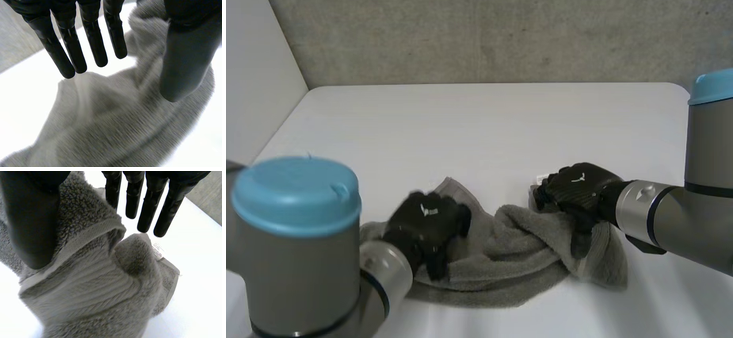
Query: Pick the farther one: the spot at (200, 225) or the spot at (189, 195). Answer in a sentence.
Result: The spot at (189, 195) is farther.
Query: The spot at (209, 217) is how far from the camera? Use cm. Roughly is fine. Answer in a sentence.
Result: I'd estimate 55 cm.
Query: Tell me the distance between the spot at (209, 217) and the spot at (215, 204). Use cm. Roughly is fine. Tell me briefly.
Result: About 6 cm.
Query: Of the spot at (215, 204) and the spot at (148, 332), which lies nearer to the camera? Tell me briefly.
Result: Should be the spot at (148, 332).
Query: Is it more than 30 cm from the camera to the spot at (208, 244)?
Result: Yep
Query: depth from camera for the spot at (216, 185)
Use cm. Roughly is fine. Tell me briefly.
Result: Roughly 54 cm.
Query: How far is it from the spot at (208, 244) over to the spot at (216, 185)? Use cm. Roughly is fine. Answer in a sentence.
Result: I'd say 28 cm.
